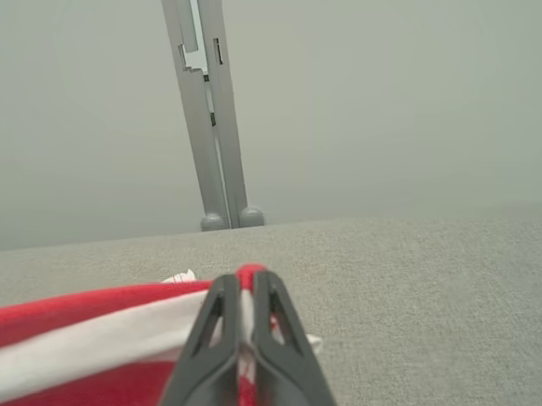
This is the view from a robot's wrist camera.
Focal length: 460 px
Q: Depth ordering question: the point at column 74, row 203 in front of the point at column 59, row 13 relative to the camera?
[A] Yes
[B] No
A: B
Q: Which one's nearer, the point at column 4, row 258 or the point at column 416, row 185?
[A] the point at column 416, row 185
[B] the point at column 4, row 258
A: B
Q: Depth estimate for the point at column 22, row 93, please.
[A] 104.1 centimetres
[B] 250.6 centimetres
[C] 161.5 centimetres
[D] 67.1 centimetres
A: D
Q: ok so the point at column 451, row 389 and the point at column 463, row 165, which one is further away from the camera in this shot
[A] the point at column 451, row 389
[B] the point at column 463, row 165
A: B
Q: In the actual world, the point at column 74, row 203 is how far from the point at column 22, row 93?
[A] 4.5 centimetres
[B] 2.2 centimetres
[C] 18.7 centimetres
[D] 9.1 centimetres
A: C
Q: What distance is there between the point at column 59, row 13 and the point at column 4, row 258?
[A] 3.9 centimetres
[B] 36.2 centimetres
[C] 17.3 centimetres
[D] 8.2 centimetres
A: B
